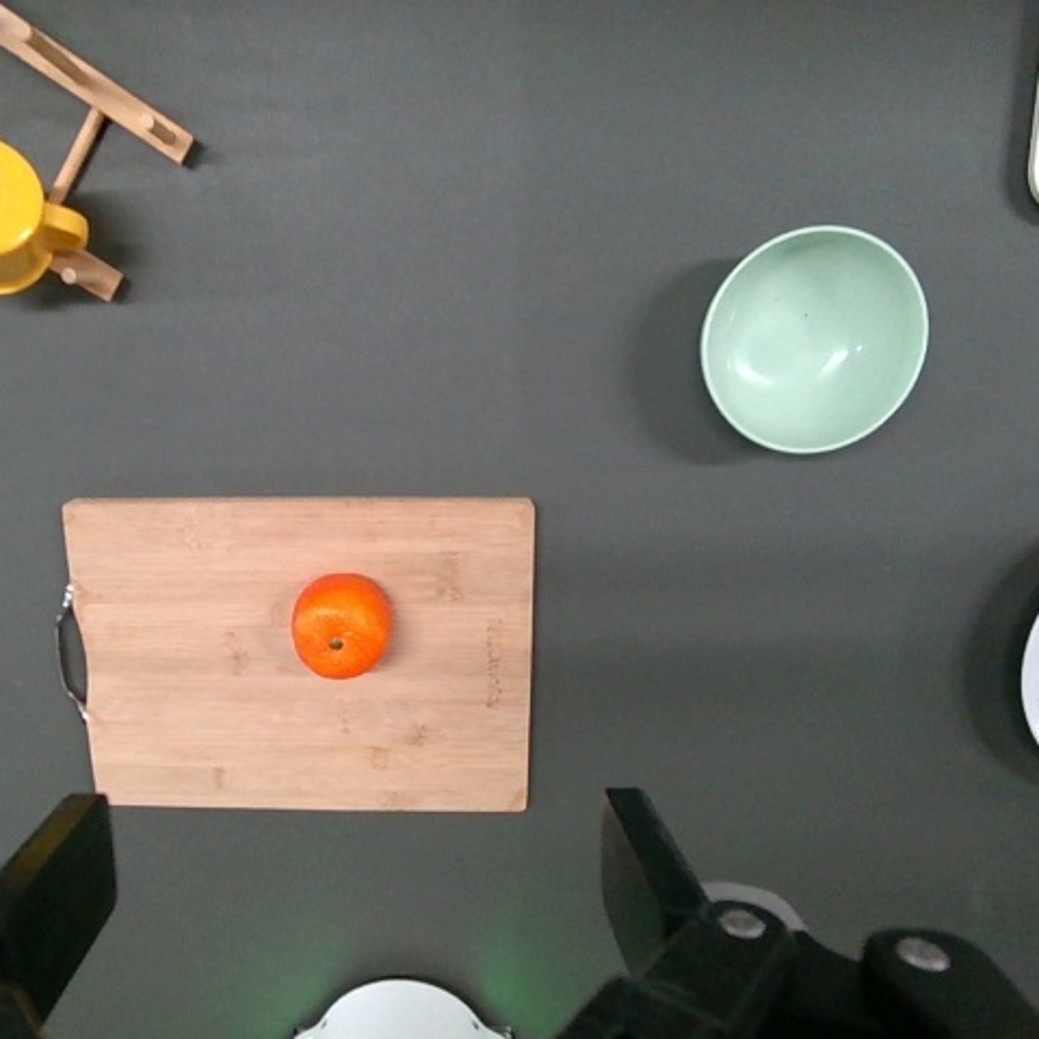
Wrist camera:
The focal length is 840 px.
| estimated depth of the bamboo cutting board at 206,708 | 0.621 m |
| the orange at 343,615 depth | 0.545 m |
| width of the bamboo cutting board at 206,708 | 0.322 m |
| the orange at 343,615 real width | 0.066 m |
